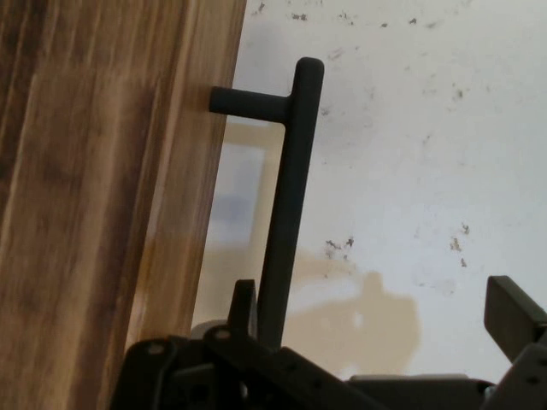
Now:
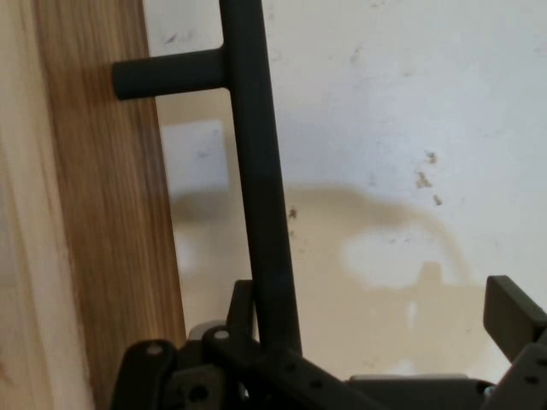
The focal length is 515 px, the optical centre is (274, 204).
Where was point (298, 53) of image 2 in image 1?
[384, 127]
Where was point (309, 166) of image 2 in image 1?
[371, 211]
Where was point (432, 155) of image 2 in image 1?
[466, 227]
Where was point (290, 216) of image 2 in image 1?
[346, 244]
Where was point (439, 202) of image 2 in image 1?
[464, 265]
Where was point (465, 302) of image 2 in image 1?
[467, 348]
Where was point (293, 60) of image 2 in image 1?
[379, 131]
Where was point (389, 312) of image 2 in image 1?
[406, 340]
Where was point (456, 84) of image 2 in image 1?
[496, 180]
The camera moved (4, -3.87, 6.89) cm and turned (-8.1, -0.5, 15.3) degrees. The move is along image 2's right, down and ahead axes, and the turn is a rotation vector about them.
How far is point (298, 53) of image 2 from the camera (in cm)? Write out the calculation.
Match in image 1: (384, 127)
Lens distortion: small
Corrected for the turn = (384, 127) rotated by (8.1, 0.5, -15.3) degrees = (358, 23)
Shift in x = 358 − 298 = 60 px
Pixels from centre = 358 − 274 = 84 px
Depth = (focal length × move right − pixels from centre × move ahead) ÷ shift = (515 × 4 − 84 × 6.89) ÷ 60 = (2060 − 578.76) ÷ 60 = 1481.24 ÷ 60 = 24.7 cm
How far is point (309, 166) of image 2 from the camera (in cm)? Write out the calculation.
Match in image 1: (371, 211)
Lens distortion: small
Corrected for the turn = (371, 211) rotated by (8.1, 0.5, -15.3) degrees = (365, 112)
Shift in x = 365 − 309 = 56 px
Pixels from centre = 365 − 274 = 91 px
Depth = (focal length × move right − pixels from centre × move ahead) ÷ shift = (515 × 4 − 91 × 6.89) ÷ 56 = (2060 − 626.99) ÷ 56 = 1433.01 ÷ 56 = 25.6 cm
